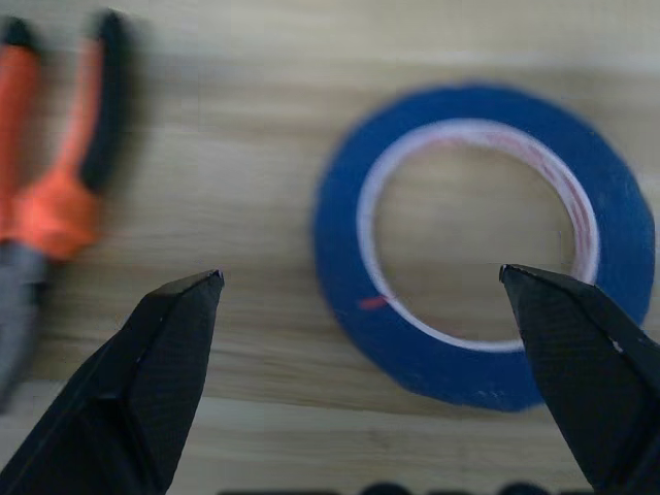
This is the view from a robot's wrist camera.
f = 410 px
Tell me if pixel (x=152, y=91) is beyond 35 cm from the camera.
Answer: no
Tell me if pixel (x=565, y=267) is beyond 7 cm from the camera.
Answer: yes
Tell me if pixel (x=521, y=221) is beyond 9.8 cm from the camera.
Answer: yes
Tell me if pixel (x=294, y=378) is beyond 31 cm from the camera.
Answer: no
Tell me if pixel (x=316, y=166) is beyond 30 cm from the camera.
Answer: no
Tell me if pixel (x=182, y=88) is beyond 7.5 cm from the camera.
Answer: yes
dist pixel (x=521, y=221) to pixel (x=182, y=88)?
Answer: around 14.0 cm
